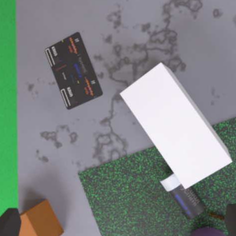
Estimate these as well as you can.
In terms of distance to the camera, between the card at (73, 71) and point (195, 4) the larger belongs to the card at (73, 71).
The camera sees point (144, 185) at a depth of 0.342 meters.
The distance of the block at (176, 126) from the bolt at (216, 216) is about 0.128 meters.
